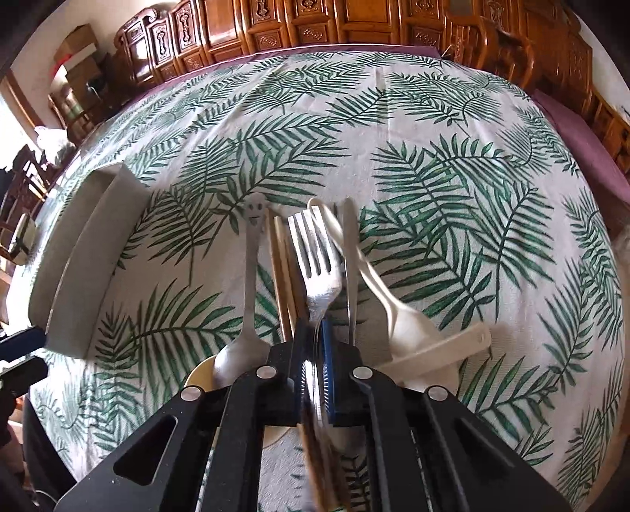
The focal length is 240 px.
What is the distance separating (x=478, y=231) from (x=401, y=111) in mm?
163

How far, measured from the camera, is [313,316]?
0.423ft

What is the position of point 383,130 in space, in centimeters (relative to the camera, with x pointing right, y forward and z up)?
(6.7, 20.1, 13.0)

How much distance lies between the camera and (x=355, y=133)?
0.203 meters

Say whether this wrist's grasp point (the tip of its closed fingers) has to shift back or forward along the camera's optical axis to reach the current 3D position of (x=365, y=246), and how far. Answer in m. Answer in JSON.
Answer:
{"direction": "forward", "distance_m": 0.022}

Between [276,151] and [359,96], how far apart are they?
0.138 metres

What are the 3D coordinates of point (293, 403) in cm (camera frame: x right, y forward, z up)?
(-0.6, 6.8, -4.4)

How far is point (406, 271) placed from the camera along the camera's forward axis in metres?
0.140

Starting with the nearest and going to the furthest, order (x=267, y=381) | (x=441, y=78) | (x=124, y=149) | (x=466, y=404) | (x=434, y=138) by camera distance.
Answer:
(x=267, y=381) < (x=466, y=404) < (x=434, y=138) < (x=441, y=78) < (x=124, y=149)

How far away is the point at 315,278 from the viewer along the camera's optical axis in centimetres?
14.1

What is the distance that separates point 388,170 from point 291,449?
0.203 meters

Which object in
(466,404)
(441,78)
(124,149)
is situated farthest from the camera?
(124,149)

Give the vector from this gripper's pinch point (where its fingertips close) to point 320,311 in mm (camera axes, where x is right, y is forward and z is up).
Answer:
(3, 0, 12)

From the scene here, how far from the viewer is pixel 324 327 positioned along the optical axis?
110 mm

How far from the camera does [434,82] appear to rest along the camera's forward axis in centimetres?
24.7

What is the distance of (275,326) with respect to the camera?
0.453ft

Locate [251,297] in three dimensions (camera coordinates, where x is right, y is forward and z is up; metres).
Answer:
(-0.039, 0.148, -0.020)

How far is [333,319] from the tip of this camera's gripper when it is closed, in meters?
0.013

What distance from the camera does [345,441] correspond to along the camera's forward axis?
104mm

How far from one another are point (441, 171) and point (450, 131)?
0.076 meters

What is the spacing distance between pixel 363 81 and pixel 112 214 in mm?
345

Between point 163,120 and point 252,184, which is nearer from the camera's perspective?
point 252,184

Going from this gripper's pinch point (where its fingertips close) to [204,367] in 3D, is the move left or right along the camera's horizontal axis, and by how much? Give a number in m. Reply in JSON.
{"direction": "left", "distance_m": 0.059}

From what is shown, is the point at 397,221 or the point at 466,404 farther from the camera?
the point at 397,221

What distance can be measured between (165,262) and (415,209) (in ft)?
0.647

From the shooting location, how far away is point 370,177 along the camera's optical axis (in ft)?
0.576

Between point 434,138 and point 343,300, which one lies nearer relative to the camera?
point 343,300
